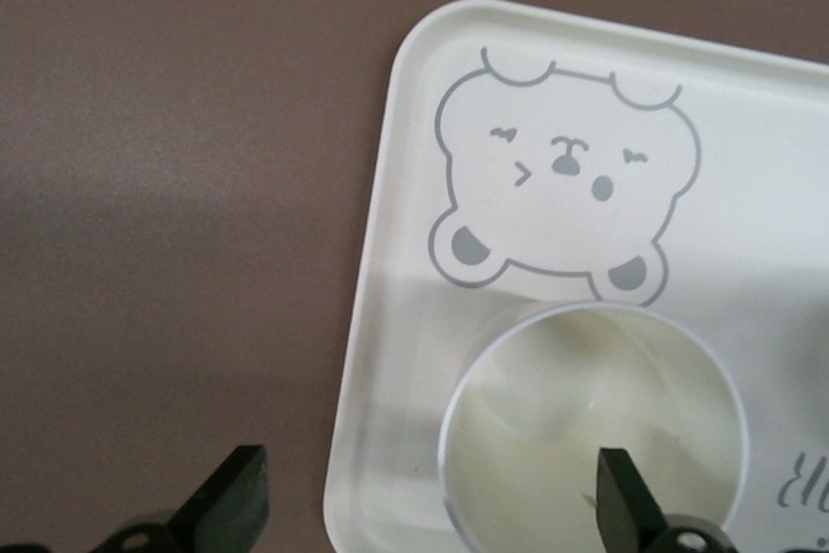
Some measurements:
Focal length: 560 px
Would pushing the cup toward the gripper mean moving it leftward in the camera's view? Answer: Yes.
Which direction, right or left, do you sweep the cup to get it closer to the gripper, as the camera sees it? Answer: Left.
